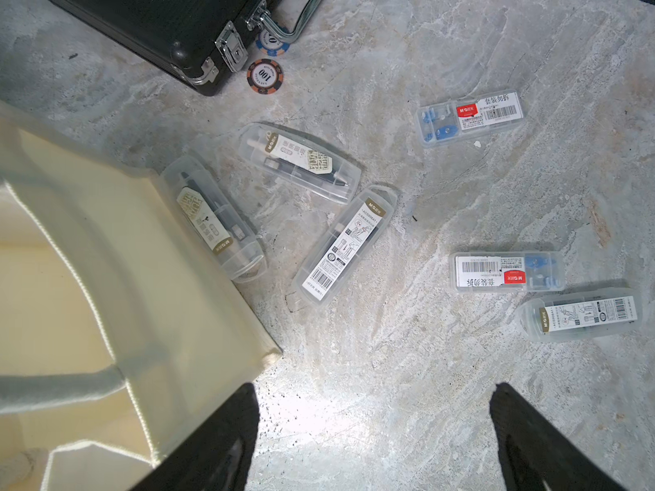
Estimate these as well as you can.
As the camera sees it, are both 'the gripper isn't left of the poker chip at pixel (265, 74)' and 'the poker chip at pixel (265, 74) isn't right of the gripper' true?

yes

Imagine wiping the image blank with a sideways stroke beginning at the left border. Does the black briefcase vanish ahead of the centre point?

yes

